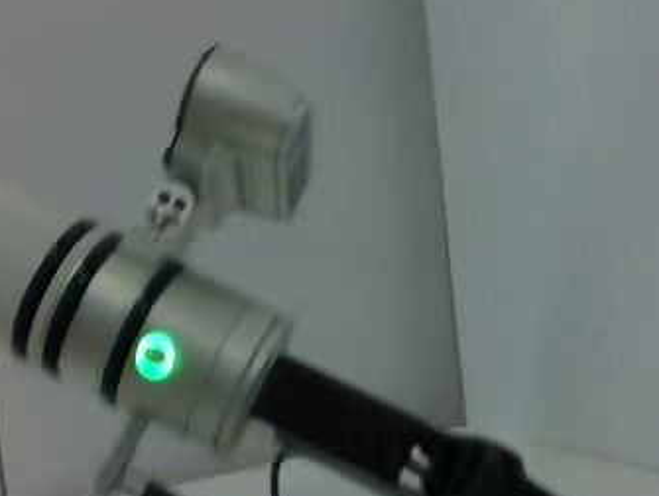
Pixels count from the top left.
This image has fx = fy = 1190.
Depth reading at the spot at 543,473? Answer: 86.1 centimetres
In terms of distance from the camera, does the spot at 632,239 exceed the spot at 435,329? True or false? Answer: False
Checking: how far is the spot at 508,400 from the spot at 543,473? Answer: 12.9 centimetres
Based on this photo, what's the distance between the spot at 233,310 and the spot at 343,426? Answer: 5.9 centimetres
How much distance separates the camera from the spot at 508,400? Answer: 98.4 centimetres
Is the spot at 343,426 located more distant from the camera compared to the spot at 492,50? True or false? Answer: False
How far off is the spot at 492,50 from the spot at 632,239? Answer: 20.7 centimetres
Give me the range from the camera to the spot at 233,310. Answer: 43.5 centimetres
